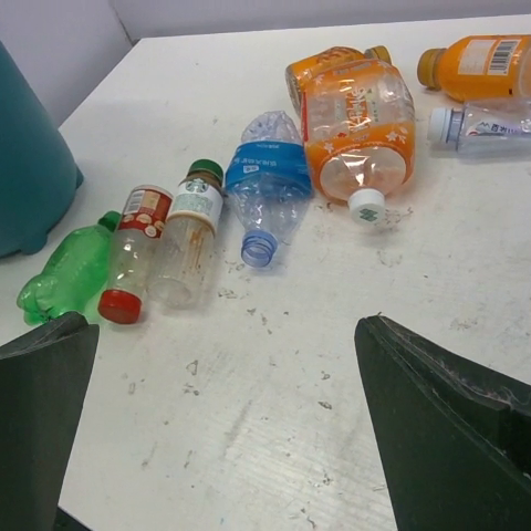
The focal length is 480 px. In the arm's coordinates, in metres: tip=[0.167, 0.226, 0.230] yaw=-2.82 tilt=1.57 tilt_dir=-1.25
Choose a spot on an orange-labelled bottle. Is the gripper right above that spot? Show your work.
Orange-labelled bottle: pixel (492, 65)
Spot straight below the gripper: (346, 502)
Gap right in the image ≈ 0.202 m
Gap up in the image ≈ 0.354 m
Image right, in the arm's axes = (cos(yaw), sin(yaw)) = (cos(-2.82), sin(-2.82)) = (-0.949, -0.316)
Image up, in the arm's axes = (-sin(yaw), cos(yaw)) = (0.316, -0.949)
Move = gap right × image right + gap up × image up = 0.202 × (-0.949, -0.316) + 0.354 × (0.316, -0.949) = (-0.080, -0.400) m
New position = tip + move = (0.167, 0.226) + (-0.080, -0.400) = (0.087, -0.174) m
Distance to move = √((-0.080)² + (-0.400)²) = 0.408 m
Lined up (within 0.02 m)? 0.408 ≥ 0.02, so no
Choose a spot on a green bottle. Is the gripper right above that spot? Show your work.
Green bottle: pixel (59, 290)
Spot straight below the gripper: (346, 502)
Gap right in the image ≈ -0.235 m
Gap up in the image ≈ 0.194 m
Image right, in the arm's axes = (cos(yaw), sin(yaw)) = (cos(-2.82), sin(-2.82)) = (-0.949, -0.316)
Image up, in the arm's axes = (-sin(yaw), cos(yaw)) = (0.316, -0.949)
Move = gap right × image right + gap up × image up = -0.235 × (-0.949, -0.316) + 0.194 × (0.316, -0.949) = (0.284, -0.110) m
New position = tip + move = (0.167, 0.226) + (0.284, -0.110) = (0.451, 0.116) m
Distance to move = √(0.284² + (-0.110)²) = 0.305 m
Lined up (within 0.02 m)? 0.305 ≥ 0.02, so no
